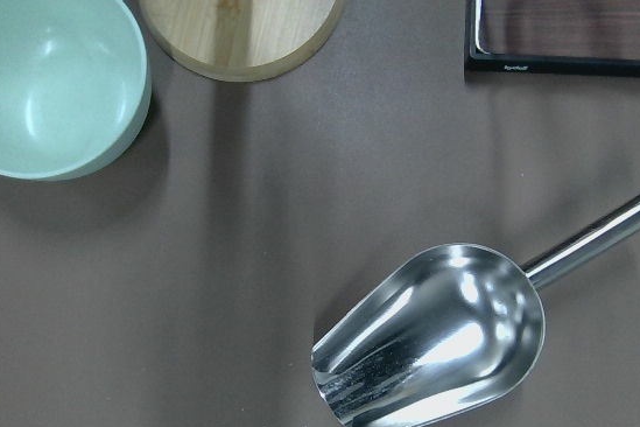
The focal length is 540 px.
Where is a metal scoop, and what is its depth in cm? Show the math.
Pixel: (445, 337)
Endpoints: (480, 247), (526, 375)
Apparent size = √((526 − 480)² + (375 − 247)²) = 136 px
True size ≈ 8.1 cm
Distance = focal length × true size / apparent size = 540 × 8.1 / 136 = 32.2 cm
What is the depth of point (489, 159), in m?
0.369
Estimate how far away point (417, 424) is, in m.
0.339
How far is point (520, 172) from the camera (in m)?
0.368
